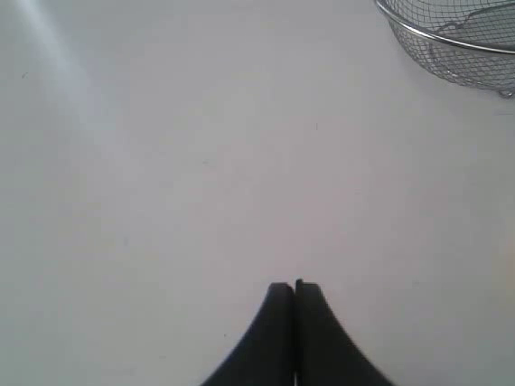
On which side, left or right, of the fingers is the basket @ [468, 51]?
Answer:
Right.
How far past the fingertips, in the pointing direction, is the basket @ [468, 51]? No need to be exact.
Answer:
19 cm.
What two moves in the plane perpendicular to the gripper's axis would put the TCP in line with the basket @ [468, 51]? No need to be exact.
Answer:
11 cm to the right, 6 cm up.
